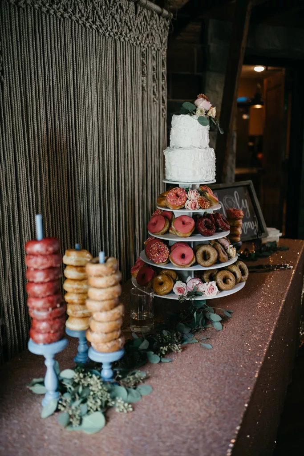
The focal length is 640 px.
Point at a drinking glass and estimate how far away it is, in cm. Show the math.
Position in the image: (141, 309)
Edge pixels: (140, 287), (142, 331)
Span in the image = sqrt((142 - 140)**2 + (331 - 287)**2) = 44 px
Physical span ~ 14.8 cm
Depth = focal length * physical span / span in the image = 640 * 14.8 / 44 = 215.3 cm
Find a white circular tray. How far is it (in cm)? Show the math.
Position in the image: (198, 297)
Edge pixels: (132, 283), (241, 289)
Span in the image = sqrt((241 - 132)**2 + (289 - 283)**2) = 109 px
Physical span ~ 37.9 cm
Depth = focal length * physical span / span in the image = 640 * 37.9 / 109 = 222.5 cm
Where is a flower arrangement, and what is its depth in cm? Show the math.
Position in the image: (202, 111)
Edge pixels: (185, 101), (223, 131)
Span in the image = sqrt((223 - 185)**2 + (131 - 101)**2) = 48 px
Physical span ~ 17.1 cm
Depth = focal length * physical span / span in the image = 640 * 17.1 / 48 = 228.0 cm
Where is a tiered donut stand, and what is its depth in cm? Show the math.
Position in the image: (191, 242)
Edge pixels: (183, 182), (197, 299)
Span in the image = sqrt((197 - 183)**2 + (299 - 182)**2) = 118 px
Physical span ~ 41.7 cm
Depth = focal length * physical span / span in the image = 640 * 41.7 / 118 = 226.2 cm
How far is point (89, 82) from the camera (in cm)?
219.6
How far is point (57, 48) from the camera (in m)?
2.040
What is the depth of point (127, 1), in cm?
234.3
